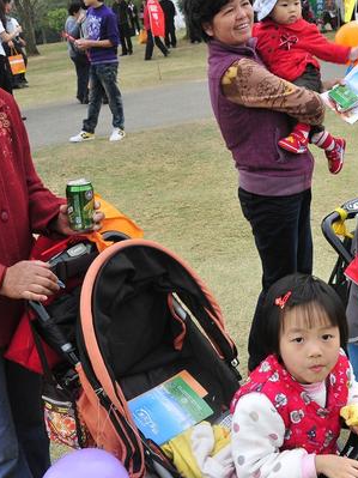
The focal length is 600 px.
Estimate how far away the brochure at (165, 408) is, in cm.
206.6
